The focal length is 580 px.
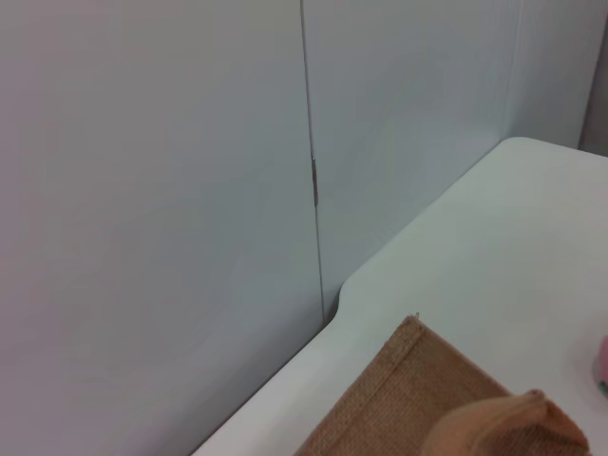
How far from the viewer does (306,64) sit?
429 millimetres

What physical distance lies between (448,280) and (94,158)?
37.8 centimetres

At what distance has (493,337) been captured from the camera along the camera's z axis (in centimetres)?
51.2

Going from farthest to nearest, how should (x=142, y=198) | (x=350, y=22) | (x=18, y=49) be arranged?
(x=350, y=22) > (x=142, y=198) > (x=18, y=49)

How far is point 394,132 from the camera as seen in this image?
562 millimetres

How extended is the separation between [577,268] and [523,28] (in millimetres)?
314

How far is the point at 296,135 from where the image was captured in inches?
17.63

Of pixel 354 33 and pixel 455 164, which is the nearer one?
pixel 354 33

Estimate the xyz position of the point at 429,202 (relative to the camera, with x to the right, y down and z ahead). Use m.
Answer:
(0.156, -0.033, 0.682)

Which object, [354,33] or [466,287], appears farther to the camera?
[466,287]

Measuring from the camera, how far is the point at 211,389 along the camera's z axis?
476mm

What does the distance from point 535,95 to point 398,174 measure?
0.35 meters

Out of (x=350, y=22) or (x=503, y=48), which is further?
(x=503, y=48)

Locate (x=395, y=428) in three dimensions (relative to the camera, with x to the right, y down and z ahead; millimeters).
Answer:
(73, 148, 435)

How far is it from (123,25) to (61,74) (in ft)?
0.14

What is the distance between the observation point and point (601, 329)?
510 millimetres

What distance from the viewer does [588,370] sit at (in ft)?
1.56

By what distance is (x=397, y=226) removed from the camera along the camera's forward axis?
63.9 centimetres

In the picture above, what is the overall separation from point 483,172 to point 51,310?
0.56m

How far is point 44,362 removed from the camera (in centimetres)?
34.0

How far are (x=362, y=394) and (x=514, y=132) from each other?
51.7cm

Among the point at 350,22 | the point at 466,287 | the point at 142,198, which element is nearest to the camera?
the point at 142,198

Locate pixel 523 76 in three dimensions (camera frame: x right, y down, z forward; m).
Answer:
(0.297, -0.203, 0.767)
